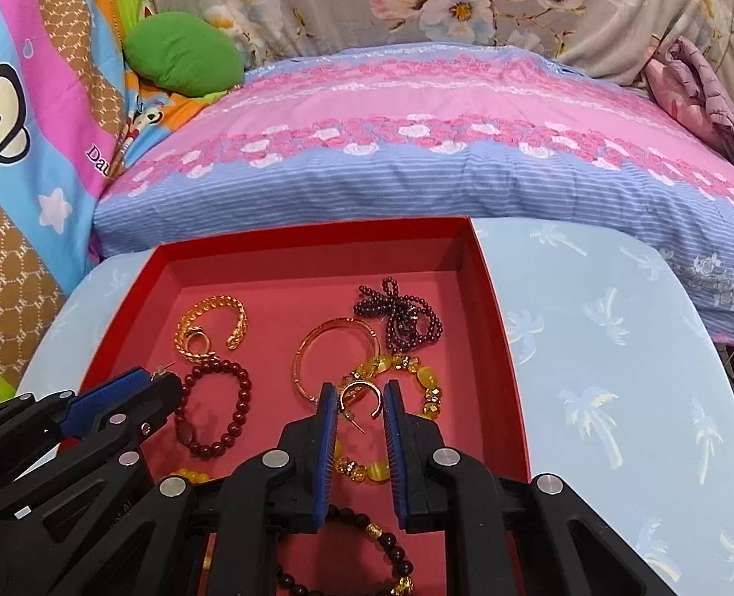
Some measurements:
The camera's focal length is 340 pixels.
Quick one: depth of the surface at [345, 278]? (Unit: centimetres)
24.9 centimetres
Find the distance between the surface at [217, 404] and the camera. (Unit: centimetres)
19.0 centimetres
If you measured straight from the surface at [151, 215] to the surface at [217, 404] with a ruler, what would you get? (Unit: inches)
11.4 inches
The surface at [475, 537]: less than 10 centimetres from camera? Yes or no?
Yes
